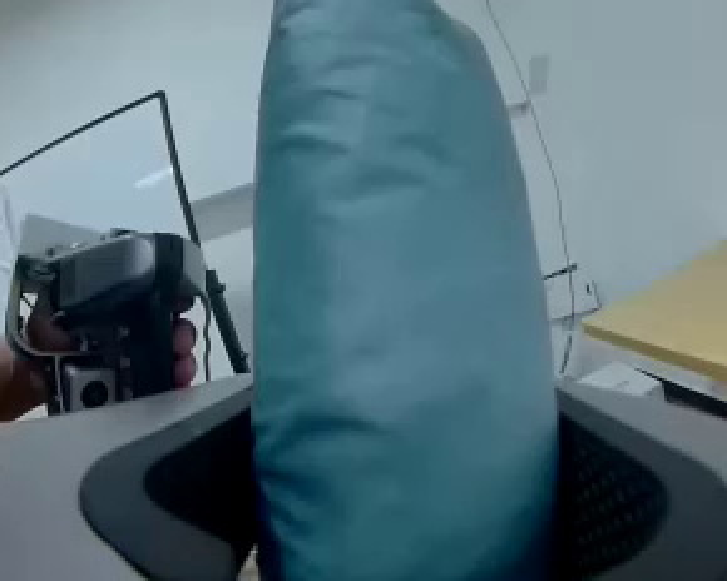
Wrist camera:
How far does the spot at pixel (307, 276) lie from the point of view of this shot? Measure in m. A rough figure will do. 0.08 meters
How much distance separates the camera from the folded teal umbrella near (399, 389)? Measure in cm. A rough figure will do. 8 centimeters
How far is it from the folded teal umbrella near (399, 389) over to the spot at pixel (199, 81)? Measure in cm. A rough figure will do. 180 centimeters
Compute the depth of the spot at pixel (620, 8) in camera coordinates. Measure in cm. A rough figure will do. 83 centimeters
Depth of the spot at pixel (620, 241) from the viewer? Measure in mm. 1398 millimeters
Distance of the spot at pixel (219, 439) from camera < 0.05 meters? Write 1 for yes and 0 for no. 0
